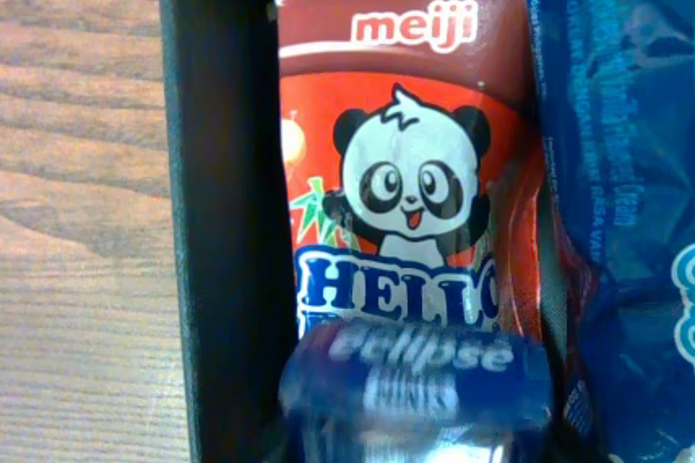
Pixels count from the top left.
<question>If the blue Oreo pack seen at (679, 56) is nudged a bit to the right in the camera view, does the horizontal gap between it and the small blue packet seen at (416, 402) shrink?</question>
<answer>no</answer>
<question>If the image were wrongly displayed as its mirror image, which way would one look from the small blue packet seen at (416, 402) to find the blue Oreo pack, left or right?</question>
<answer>left</answer>
